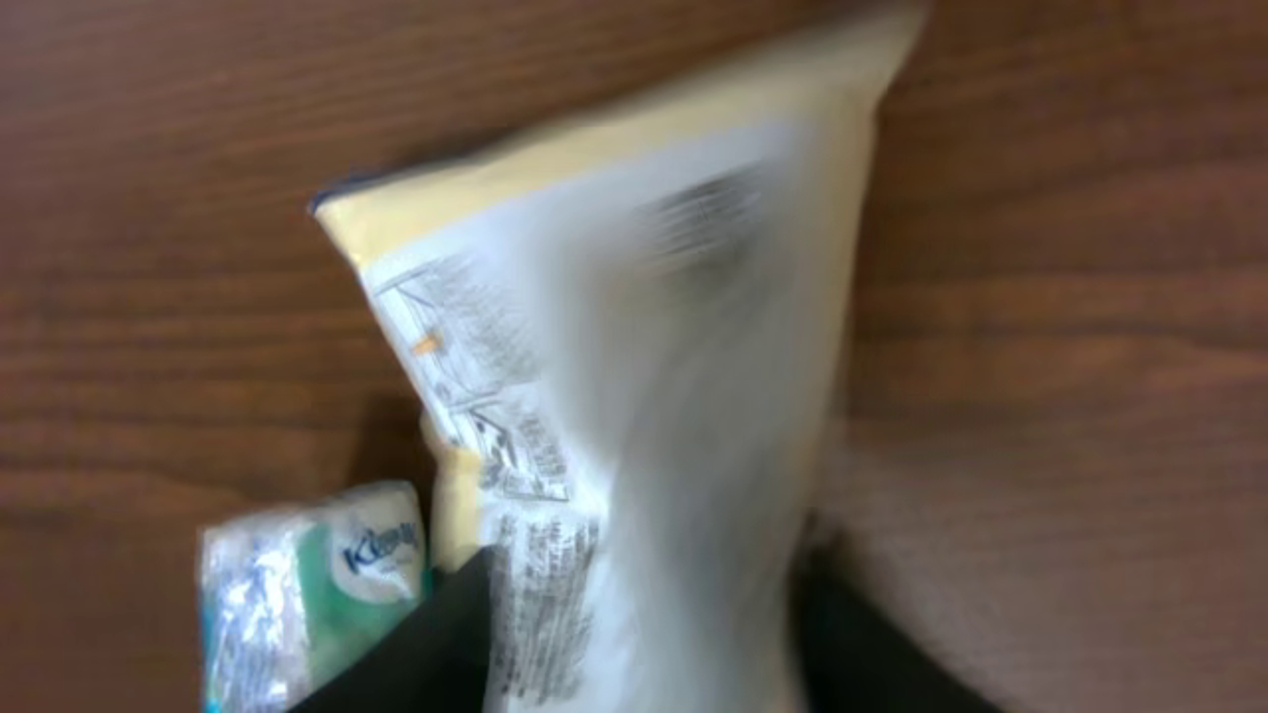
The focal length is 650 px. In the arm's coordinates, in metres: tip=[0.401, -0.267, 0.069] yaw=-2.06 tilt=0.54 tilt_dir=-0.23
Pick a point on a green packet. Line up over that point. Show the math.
Green packet: pixel (314, 571)
Where the gripper would land: (663, 531)
Offset right in the picture ≈ -0.075 m
Offset up in the picture ≈ -0.010 m
Picture right, in the arm's axes = (cos(yaw), sin(yaw)) = (cos(-2.06), sin(-2.06)) = (-0.470, -0.883)
Picture up, in the arm's axes = (-sin(yaw), cos(yaw)) = (0.883, -0.470)
Move = offset right × picture right + offset up × picture up = -0.075 × (-0.470, -0.883) + (-0.010) × (0.883, -0.470) = (0.026, 0.071) m
Target = tip + move = (0.401, -0.267) + (0.026, 0.071) = (0.427, -0.196) m
Distance to move = √(0.026² + 0.071²) = 0.076 m
Lined up before the move (within 0.02 m)? 0.076 ≥ 0.02, so no
